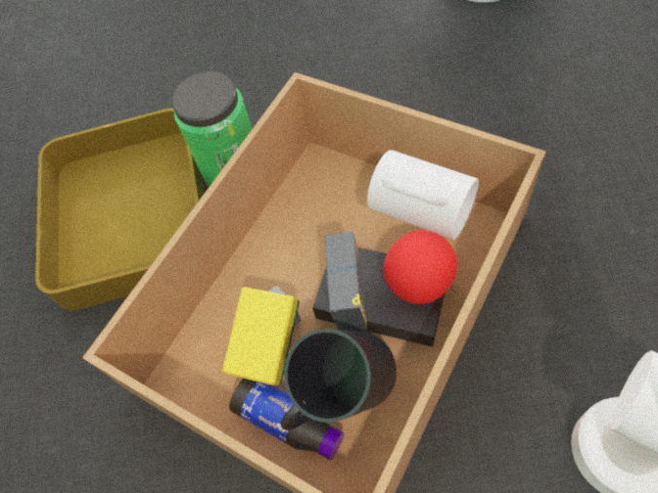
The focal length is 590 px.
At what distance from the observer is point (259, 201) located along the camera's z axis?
736 millimetres

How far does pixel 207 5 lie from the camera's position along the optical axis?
0.973 m

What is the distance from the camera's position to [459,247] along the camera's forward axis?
0.696 m

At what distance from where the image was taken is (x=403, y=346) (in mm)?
643

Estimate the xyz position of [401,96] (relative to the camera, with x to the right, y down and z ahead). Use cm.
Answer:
(10.1, -21.0, 82.6)

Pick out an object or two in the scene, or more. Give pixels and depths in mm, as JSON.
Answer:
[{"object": "mug", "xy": [429, 180], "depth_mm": 586}, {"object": "bottle", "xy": [269, 413], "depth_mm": 579}, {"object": "jar", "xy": [211, 120], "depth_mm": 646}]

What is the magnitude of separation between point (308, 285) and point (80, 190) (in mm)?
360

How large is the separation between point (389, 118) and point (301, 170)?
15.3 centimetres

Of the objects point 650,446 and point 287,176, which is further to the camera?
point 287,176

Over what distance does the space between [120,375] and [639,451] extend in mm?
445

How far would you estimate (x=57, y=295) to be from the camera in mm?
676

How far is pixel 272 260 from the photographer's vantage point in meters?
0.714

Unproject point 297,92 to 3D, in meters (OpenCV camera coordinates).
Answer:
(-0.039, -0.187, 0.713)

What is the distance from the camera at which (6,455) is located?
63.1 centimetres

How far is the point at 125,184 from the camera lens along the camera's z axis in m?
0.798

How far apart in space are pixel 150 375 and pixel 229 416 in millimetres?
107

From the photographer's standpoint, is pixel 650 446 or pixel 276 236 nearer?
pixel 650 446
